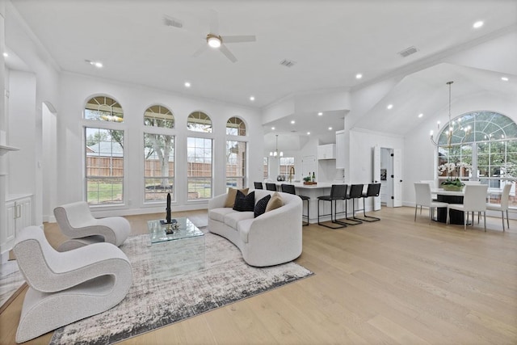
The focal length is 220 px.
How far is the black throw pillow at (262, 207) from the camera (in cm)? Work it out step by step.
Edges: (269, 194), (254, 217)
True size ≈ 43.7 cm
Apparent size = √((269 − 254)² + (217 − 194)²) = 27 px
Distance from the camera = focal length × true size / apparent size = 220 × 43.7 / 27 = 356.1 cm
